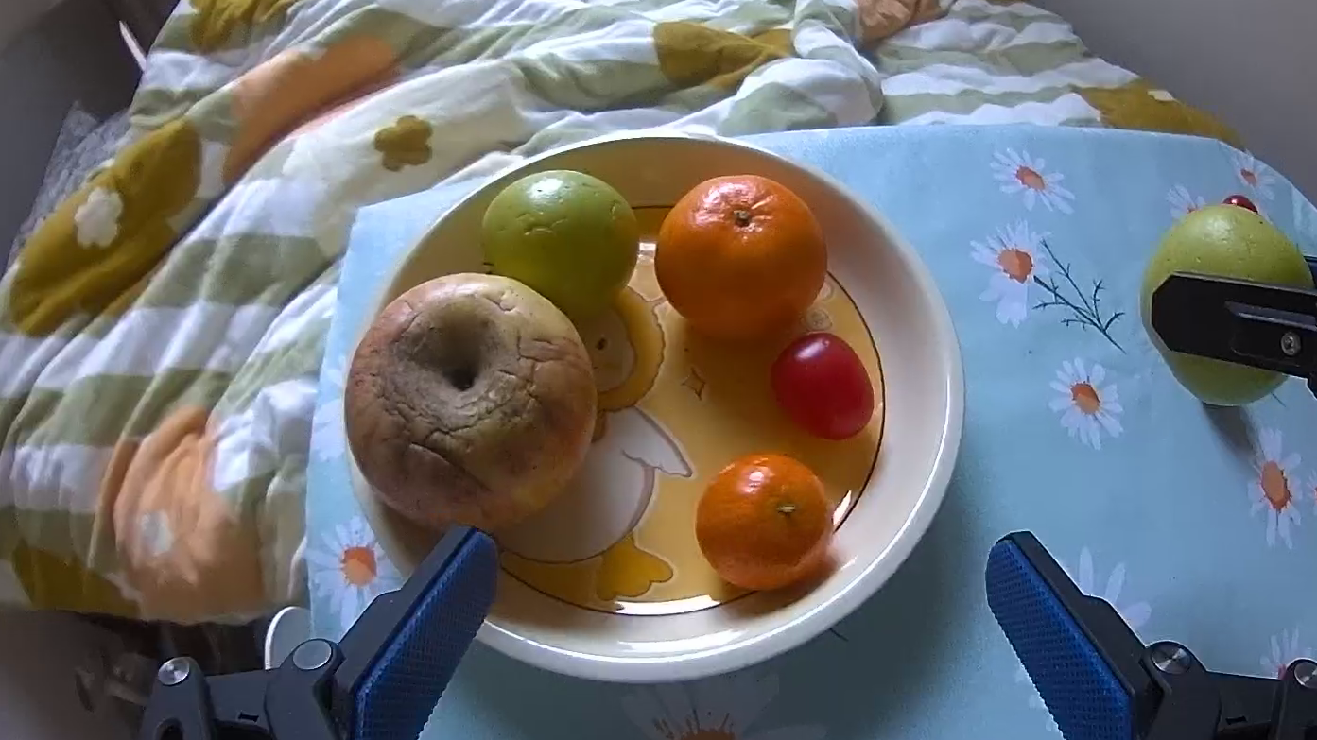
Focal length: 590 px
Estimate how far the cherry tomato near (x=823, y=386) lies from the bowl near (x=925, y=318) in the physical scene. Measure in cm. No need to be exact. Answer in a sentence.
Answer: A straight line from the bowl near (x=925, y=318) to the cherry tomato near (x=823, y=386) would be 5 cm long.
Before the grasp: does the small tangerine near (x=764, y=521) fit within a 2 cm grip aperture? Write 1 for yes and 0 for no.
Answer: 0
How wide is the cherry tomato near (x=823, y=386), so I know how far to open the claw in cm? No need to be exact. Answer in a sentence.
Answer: The cherry tomato near (x=823, y=386) is approximately 3 cm in width.
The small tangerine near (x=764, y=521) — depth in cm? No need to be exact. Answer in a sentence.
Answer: In this image, the depth of the small tangerine near (x=764, y=521) is roughly 14 cm.
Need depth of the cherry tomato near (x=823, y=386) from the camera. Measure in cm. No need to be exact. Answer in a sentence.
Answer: Measured from the camera, the cherry tomato near (x=823, y=386) is 17 cm away.
